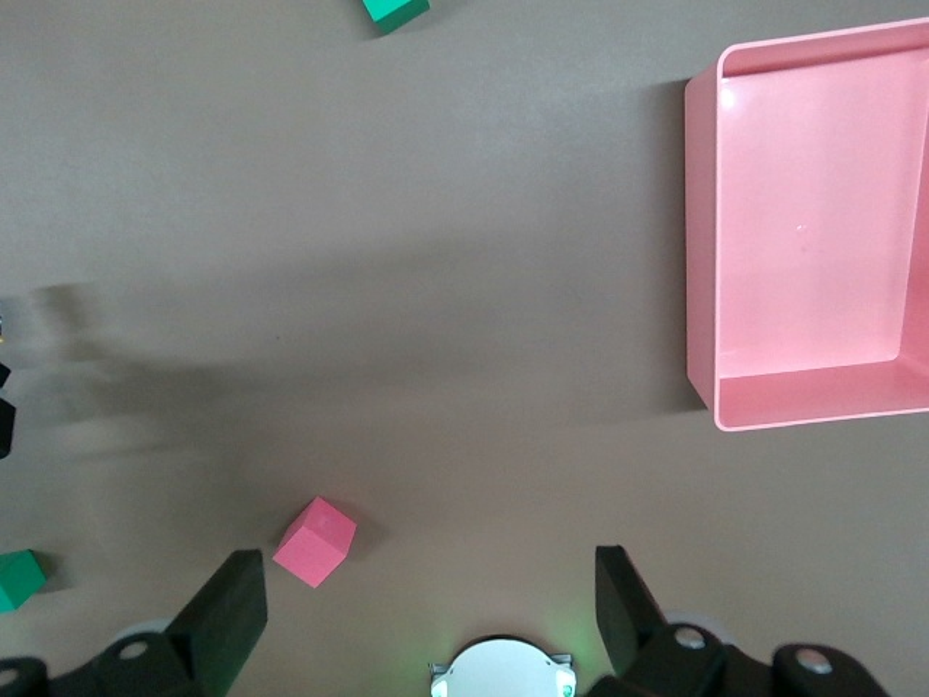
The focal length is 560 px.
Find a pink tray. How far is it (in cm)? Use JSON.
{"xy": [807, 188], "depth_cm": 54.3}
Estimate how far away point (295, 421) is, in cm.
63.3
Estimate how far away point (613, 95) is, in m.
0.52
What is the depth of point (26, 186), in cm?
55.8
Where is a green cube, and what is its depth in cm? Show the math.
Position in the image: (26, 581)
Endpoints: (23, 551), (23, 603)
Apparent span = 603 − 551 = 52 px
True span ≈ 6.1 cm
Distance = focal length × true span ÷ apparent span = 560 × 6.1 ÷ 52 = 65.7 cm
